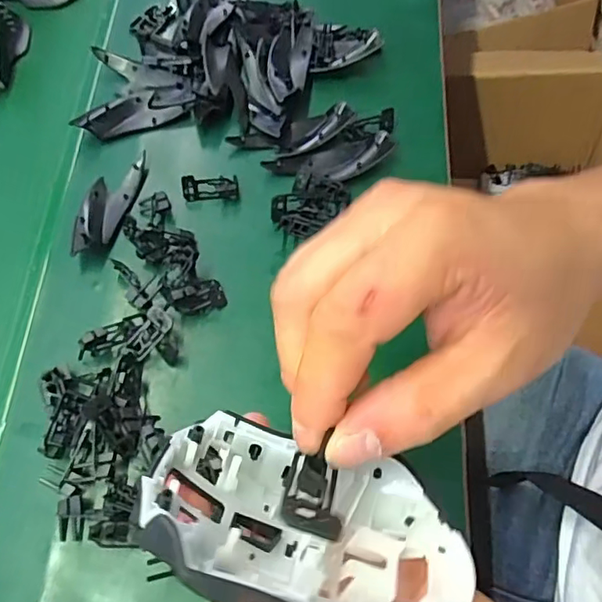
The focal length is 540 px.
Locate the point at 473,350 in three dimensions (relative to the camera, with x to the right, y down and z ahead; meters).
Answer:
(0.057, 0.017, 0.189)

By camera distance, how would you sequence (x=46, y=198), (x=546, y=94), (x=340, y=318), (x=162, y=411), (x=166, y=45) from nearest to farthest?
(x=340, y=318)
(x=162, y=411)
(x=46, y=198)
(x=166, y=45)
(x=546, y=94)

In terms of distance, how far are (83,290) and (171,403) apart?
111 millimetres

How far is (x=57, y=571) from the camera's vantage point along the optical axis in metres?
0.301

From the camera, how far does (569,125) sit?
0.988m

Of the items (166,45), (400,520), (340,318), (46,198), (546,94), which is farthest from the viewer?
(546,94)

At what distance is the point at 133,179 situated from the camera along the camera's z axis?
1.375ft

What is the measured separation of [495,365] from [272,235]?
0.251m

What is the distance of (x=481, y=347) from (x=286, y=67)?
348 mm

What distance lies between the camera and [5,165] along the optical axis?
444 mm

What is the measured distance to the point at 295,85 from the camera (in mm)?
460

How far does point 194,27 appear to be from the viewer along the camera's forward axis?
472 mm

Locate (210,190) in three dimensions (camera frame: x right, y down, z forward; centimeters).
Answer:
(-7.1, -8.5, 42.1)

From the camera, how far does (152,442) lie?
31.5 centimetres

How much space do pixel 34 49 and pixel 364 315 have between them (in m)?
0.483

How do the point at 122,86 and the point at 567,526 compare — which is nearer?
the point at 567,526

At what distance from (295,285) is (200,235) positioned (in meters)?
0.233

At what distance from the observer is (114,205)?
0.413 m

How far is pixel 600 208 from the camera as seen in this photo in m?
0.237

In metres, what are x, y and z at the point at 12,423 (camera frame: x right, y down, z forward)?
(-0.194, 0.083, 0.343)

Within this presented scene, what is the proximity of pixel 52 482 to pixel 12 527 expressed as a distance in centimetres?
3.6

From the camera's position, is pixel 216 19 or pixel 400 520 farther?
pixel 216 19

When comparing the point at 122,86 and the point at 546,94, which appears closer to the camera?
the point at 122,86
